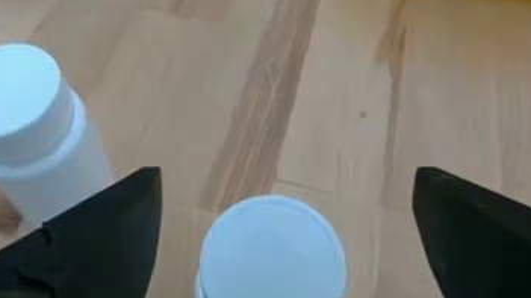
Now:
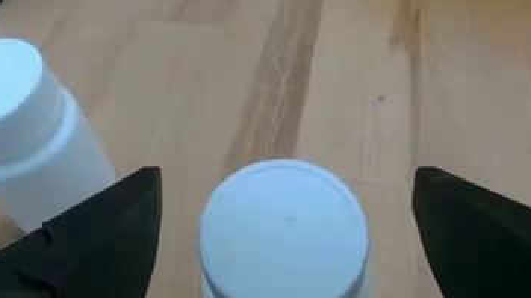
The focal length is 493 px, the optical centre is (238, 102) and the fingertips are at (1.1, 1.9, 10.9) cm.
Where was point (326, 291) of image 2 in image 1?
out of view
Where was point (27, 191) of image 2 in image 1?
[35, 187]
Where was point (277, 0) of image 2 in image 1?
[273, 3]
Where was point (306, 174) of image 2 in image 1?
[295, 211]
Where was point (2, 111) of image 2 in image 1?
[21, 121]
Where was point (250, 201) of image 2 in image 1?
[247, 234]
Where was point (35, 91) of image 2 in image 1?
[53, 105]
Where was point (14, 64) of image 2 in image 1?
[31, 73]
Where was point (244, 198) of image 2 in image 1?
[242, 231]
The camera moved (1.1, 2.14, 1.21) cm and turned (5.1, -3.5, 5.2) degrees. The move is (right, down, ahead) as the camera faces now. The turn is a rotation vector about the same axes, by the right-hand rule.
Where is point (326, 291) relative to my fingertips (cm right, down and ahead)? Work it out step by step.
In image 1: out of view, so can't triangulate
Depth by eye: about 9.3 cm
Right of the camera = (x - centre x) * depth / focal length = (326 - 238) * 9.3 / 493 = 1.7 cm
Down from the camera = (y - centre y) * depth / focal length = (291 - 102) * 9.3 / 493 = 3.6 cm
Offset = (right, down, depth) - fingertips = (1.7, 3.6, 9.3) - (1.1, 1.9, 10.9) = (0.6, 1.7, -1.6) cm
Between the fingers? maybe
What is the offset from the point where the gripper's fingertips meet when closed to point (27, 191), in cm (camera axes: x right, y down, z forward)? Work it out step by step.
In image 1: (35, 187)
Lens distortion: small
Corrected for the turn = (35, 187) rotated by (-5.1, 3.5, -5.2) degrees = (76, 247)
Disparity in y = 247 - 191 = 56 px
Pixels from centre = 247 - 102 = 145 px
Depth = (focal length * move down - pixels from centre * move ahead) / disparity = (493 * 2.14 - 145 * 1.21) / 56 = (1055.02 - 175.45) / 56 = 879.57 / 56 = 15.7 cm
Right of the camera = (x - centre x) * depth / focal length = (27 - 238) * 15.7 / 493 = -6.7 cm
Down from the camera = (y - centre y) * depth / focal length = (191 - 102) * 15.7 / 493 = 2.8 cm
Offset = (right, down, depth) - fingertips = (-6.7, 2.8, 15.7) - (1.1, 1.9, 10.9) = (-7.8, 0.9, 4.8) cm
Between the fingers? no
